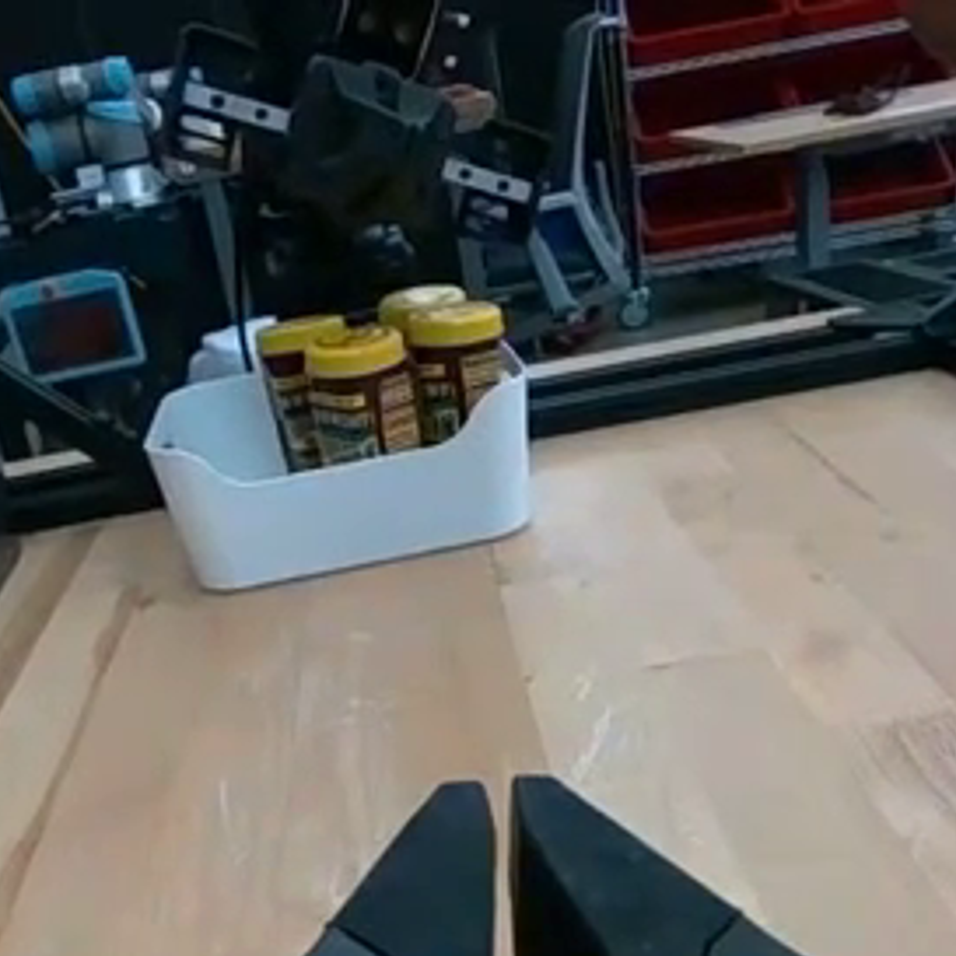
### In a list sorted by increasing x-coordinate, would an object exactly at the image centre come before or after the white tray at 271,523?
after

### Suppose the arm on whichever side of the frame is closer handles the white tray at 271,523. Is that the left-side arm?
yes

